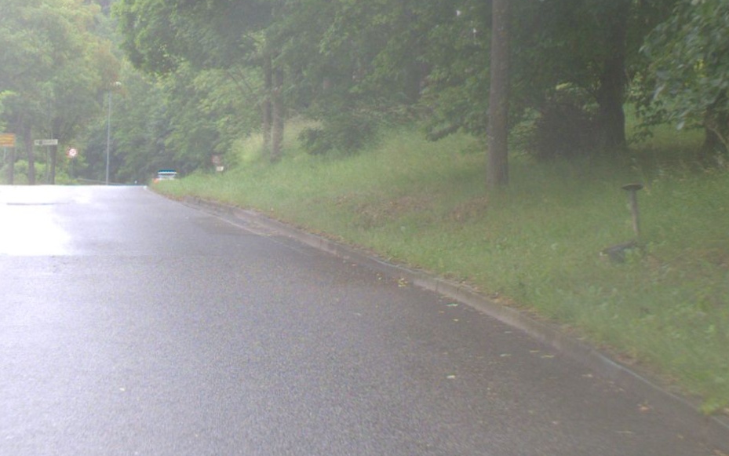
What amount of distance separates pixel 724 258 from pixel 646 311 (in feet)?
7.25

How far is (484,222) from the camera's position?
86.9ft

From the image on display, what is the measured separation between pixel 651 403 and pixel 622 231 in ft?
30.4

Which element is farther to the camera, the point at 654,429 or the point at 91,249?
the point at 91,249

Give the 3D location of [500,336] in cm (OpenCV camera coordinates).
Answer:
(85, 67, 1687)

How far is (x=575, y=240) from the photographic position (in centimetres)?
2144

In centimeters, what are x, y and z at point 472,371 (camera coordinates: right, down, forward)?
(58, 78, 1468)

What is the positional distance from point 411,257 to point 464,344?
808 centimetres

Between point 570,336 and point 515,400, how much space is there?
3067 millimetres

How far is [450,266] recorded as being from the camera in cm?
2258

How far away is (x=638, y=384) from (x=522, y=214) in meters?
12.2

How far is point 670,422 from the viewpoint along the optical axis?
40.7 ft

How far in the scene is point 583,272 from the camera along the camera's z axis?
1867cm

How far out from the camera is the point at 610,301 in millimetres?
16748

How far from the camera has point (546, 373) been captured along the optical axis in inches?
583

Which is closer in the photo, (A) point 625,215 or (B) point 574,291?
(B) point 574,291

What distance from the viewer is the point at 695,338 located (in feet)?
46.1

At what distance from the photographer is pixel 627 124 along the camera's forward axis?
3538cm

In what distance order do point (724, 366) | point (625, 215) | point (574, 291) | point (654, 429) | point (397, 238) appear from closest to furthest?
point (654, 429)
point (724, 366)
point (574, 291)
point (625, 215)
point (397, 238)

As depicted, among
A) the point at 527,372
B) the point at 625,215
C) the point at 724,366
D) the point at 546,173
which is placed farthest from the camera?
the point at 546,173

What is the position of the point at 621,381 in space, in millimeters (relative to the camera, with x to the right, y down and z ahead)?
(1336, 791, 14064)

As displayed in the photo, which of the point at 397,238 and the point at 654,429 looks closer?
the point at 654,429

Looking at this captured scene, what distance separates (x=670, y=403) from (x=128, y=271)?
10220mm
